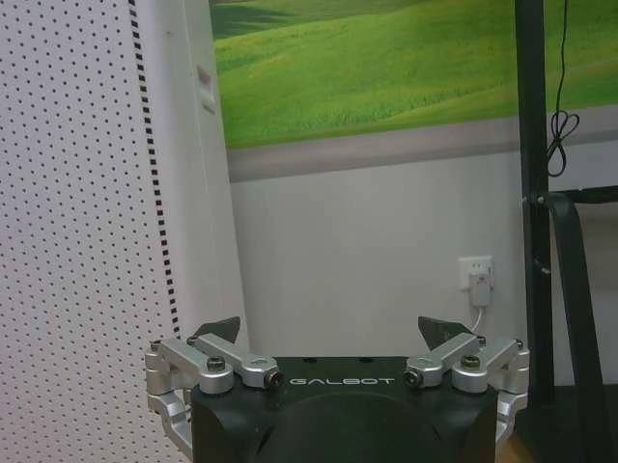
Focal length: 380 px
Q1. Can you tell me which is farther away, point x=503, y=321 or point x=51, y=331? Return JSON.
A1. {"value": "point x=503, y=321"}

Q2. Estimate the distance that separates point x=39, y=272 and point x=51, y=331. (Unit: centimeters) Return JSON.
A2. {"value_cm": 8.8}

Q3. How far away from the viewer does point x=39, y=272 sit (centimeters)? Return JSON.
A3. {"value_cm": 54.4}

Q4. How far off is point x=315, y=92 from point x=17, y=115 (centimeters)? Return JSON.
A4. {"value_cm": 63.3}

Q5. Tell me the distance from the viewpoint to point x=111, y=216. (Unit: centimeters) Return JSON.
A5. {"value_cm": 52.6}

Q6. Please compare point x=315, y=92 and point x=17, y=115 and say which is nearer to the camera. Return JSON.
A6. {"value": "point x=17, y=115"}

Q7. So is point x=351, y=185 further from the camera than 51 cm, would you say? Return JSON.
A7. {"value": true}

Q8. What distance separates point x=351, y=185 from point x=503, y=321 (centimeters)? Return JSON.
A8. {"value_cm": 53.4}

